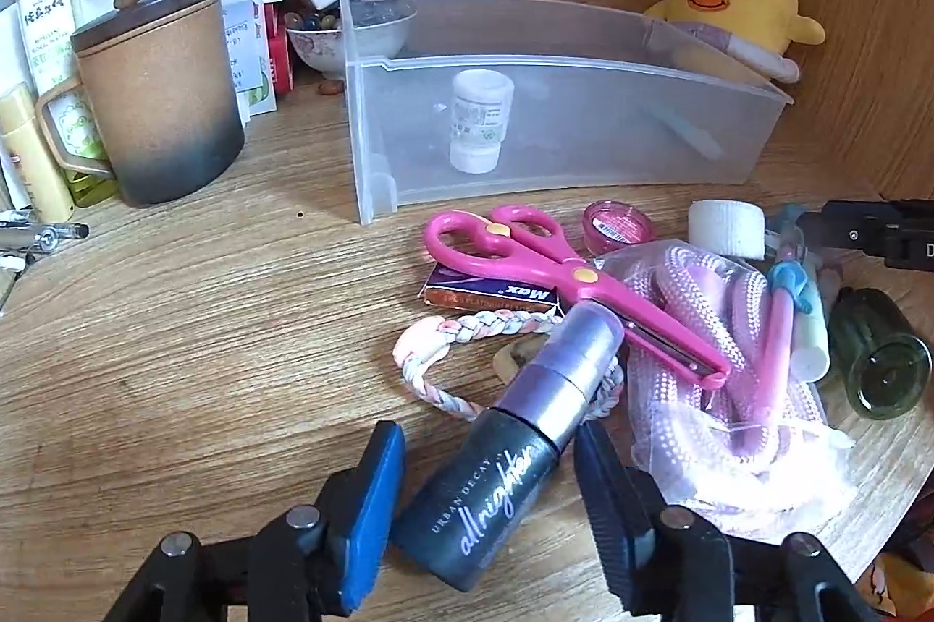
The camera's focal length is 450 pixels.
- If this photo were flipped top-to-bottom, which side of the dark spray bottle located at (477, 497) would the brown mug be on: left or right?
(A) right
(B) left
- B
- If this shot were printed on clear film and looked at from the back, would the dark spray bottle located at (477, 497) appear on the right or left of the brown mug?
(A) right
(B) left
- B
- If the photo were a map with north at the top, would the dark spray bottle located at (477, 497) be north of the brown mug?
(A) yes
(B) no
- B
